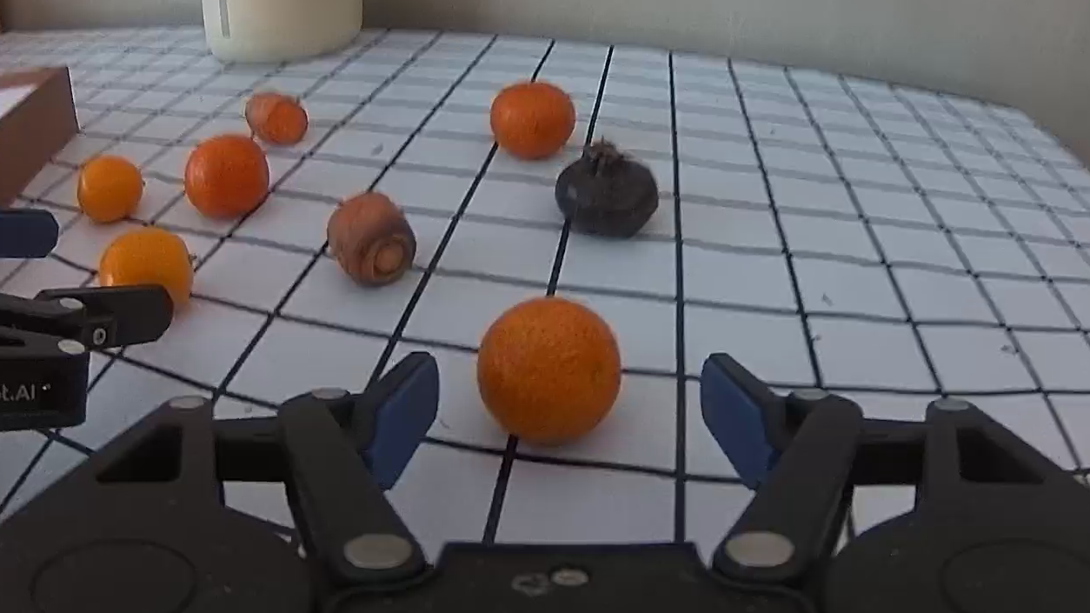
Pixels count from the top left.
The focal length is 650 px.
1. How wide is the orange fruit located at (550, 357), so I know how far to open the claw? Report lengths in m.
Probably around 0.039 m.
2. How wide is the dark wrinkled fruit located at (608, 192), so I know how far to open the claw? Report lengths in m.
Probably around 0.040 m.
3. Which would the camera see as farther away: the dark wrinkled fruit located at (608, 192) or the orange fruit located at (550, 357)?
the dark wrinkled fruit
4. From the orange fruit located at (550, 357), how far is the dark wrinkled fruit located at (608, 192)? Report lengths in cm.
11.5 cm or so.
